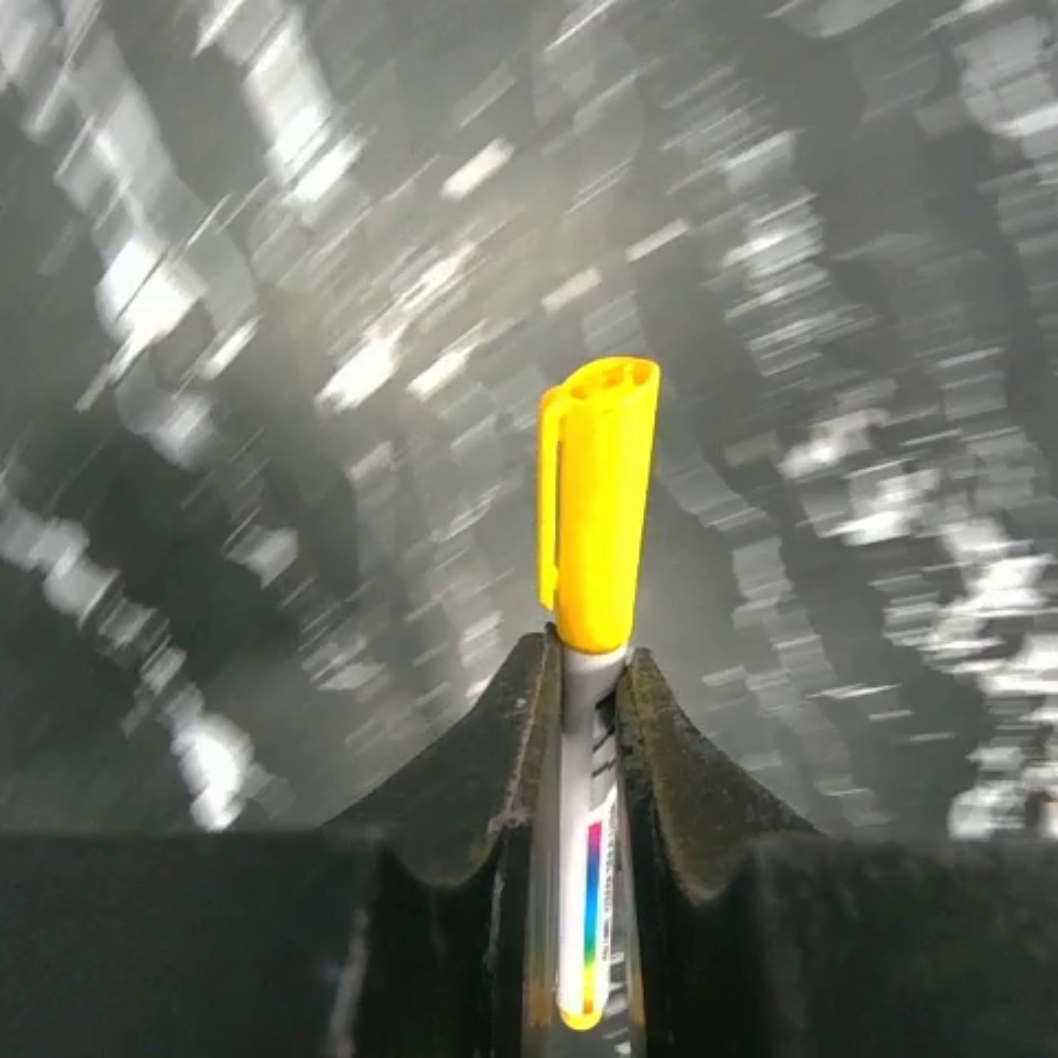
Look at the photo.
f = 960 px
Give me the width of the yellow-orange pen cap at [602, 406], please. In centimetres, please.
approx. 1.4 centimeters
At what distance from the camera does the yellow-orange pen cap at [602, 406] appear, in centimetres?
approx. 11.4 centimeters
